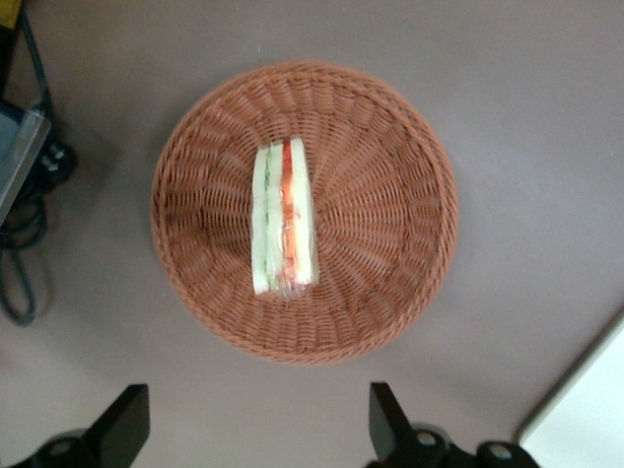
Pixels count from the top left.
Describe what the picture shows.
A wrapped sandwich lies in a brown woven basket on a grey surface, with dark gripper fingers at the bottom edge and a black cable on the left.
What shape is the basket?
Round.
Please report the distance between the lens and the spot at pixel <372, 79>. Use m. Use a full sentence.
The camera is separated from the spot at pixel <372, 79> by 0.331 metres.
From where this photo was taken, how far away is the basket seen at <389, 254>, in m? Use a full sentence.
The scene depth at the basket seen at <389, 254> is 0.408 metres.
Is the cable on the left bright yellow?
No, it's black.
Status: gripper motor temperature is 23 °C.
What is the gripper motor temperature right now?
The gripper motor temperature is 23 °C.
